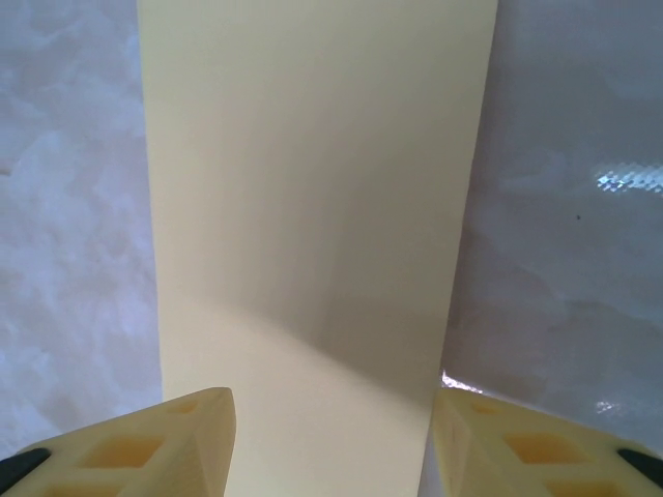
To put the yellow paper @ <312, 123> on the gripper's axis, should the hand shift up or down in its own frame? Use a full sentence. To aim directly at the yellow paper @ <312, 123>, the end effector must shift, in its own frame, up.
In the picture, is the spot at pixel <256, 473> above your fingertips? No.
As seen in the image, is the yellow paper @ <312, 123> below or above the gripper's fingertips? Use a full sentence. In the image, the yellow paper @ <312, 123> is above the gripper's fingertips.
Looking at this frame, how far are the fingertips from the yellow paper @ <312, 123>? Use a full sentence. From the end effector fingertips to the yellow paper @ <312, 123> it is 6.9 centimeters.
